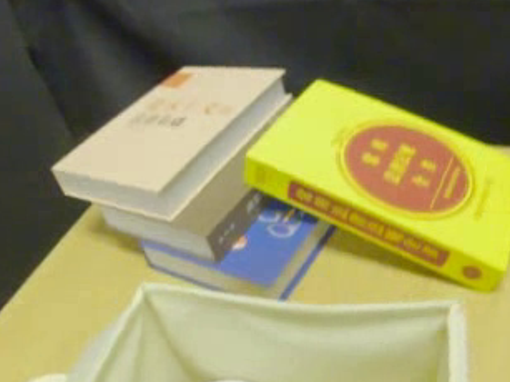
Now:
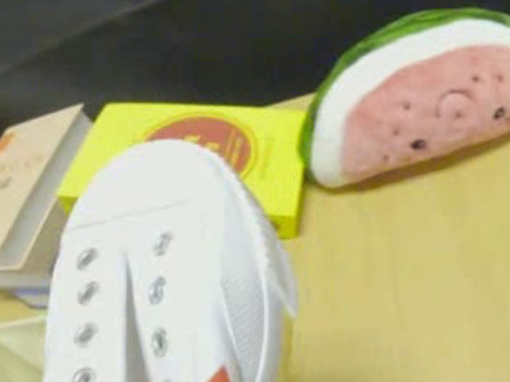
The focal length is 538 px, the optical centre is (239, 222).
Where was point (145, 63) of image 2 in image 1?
[358, 53]
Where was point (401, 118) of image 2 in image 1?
out of view
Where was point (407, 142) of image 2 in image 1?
out of view
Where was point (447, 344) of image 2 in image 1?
out of view
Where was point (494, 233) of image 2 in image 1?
out of view
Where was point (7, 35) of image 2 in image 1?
out of view
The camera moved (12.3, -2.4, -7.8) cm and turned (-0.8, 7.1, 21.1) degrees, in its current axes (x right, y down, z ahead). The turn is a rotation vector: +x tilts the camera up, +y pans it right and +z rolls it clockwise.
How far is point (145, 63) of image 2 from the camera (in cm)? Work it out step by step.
Same point in image 1: (358, 53)
Lens distortion: too large to triangulate
Depth ≈ 79.8 cm
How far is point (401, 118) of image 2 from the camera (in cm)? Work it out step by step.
Same point in image 1: out of view, so can't triangulate
Depth ≈ 49.2 cm
